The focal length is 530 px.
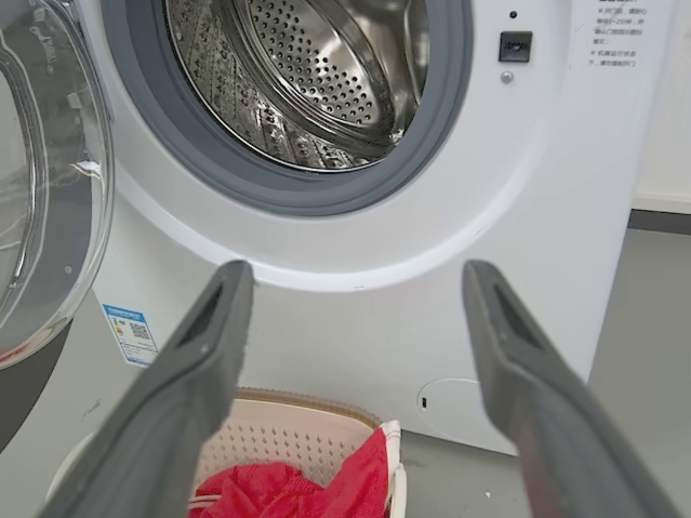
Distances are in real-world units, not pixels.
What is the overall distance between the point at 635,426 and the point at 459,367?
285 mm

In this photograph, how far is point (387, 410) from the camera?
2.123 feet

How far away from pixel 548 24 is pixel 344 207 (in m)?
0.24

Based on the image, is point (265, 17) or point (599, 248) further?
point (265, 17)

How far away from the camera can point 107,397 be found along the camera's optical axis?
2.558ft

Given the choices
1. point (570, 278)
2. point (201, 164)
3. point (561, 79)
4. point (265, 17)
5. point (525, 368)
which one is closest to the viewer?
point (525, 368)

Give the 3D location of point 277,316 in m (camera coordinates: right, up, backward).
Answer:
(-0.079, -0.065, -0.612)

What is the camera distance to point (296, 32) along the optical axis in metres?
0.81

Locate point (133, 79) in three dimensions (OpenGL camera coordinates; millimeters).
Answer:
(-211, 178, -522)

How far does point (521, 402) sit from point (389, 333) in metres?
0.49

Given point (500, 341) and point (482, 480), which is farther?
point (482, 480)

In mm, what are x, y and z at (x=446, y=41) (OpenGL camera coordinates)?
(75, 164, -398)

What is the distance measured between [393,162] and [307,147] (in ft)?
1.20

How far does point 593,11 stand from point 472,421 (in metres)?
0.44

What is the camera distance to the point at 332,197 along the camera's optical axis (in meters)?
0.52

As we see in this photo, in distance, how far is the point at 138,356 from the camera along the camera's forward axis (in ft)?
2.50

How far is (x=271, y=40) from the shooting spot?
832 millimetres

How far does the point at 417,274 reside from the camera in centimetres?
50.9

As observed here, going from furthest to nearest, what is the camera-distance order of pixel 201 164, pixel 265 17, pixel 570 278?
pixel 265 17 > pixel 201 164 > pixel 570 278

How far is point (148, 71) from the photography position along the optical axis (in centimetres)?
52.4

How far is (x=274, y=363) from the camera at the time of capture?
0.67m

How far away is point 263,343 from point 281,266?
116 mm

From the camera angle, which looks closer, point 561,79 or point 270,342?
point 561,79
